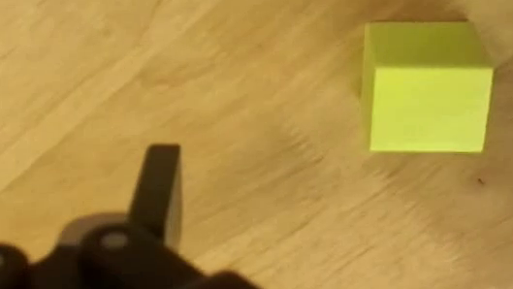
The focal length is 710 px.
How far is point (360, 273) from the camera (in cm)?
26.9
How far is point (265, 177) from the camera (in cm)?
25.4
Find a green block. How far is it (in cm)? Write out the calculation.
Location: (424, 57)
Endpoints: (427, 23), (427, 151)
Size in the image = 151 − 23 = 128 px
Actual size ≈ 4.0 cm
Distance from the camera = focal length × actual size / size in the image = 710 × 4.0 / 128 = 22.2 cm
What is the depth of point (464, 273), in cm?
26.7
